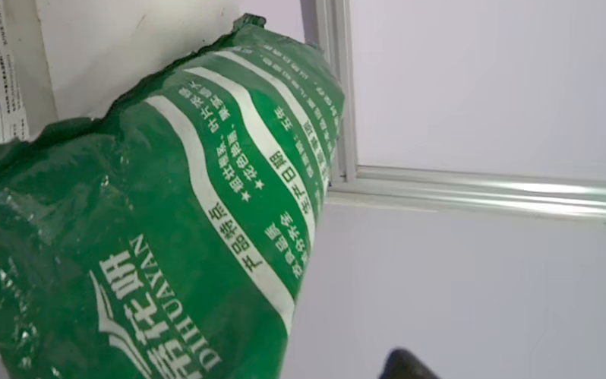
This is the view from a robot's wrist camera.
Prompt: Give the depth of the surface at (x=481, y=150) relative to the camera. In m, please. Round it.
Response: It's roughly 0.70 meters from the lens.

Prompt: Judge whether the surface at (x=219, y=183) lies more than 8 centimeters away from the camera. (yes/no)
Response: Yes.

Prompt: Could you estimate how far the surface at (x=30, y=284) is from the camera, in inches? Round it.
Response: I'd estimate 5 inches.

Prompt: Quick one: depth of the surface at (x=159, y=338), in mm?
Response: 150 millimeters or so.

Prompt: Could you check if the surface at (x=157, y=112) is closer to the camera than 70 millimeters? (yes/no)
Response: No.

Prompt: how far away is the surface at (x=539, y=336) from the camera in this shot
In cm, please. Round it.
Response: Its depth is about 67 centimeters.

